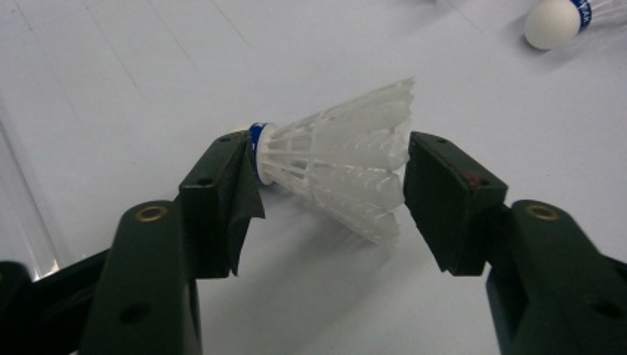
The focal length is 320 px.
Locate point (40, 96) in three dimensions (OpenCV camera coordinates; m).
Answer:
(-0.136, -0.040, 0.159)

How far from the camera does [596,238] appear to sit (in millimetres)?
149

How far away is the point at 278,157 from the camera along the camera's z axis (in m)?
0.12

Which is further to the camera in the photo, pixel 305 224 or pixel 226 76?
pixel 226 76

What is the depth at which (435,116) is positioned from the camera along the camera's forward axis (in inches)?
6.60

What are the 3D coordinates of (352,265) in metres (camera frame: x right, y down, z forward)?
(0.017, 0.038, 0.139)

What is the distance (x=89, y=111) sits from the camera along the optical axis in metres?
0.16

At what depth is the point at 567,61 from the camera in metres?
0.19

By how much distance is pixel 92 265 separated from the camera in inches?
2.77

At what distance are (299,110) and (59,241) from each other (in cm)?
12.1

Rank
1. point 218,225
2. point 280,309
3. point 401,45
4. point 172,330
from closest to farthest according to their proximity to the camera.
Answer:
point 172,330 → point 218,225 → point 280,309 → point 401,45

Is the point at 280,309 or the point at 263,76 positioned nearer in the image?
the point at 280,309

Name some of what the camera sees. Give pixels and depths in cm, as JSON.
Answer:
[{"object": "white shuttlecock", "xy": [336, 167], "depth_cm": 10.8}, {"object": "white sheet", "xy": [148, 73], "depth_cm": 16.7}]

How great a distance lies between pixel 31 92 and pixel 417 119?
195 mm

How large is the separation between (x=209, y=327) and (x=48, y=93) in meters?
0.14

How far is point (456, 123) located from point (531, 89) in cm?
5.3

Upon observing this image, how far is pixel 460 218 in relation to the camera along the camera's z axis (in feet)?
0.27

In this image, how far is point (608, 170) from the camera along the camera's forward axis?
162mm
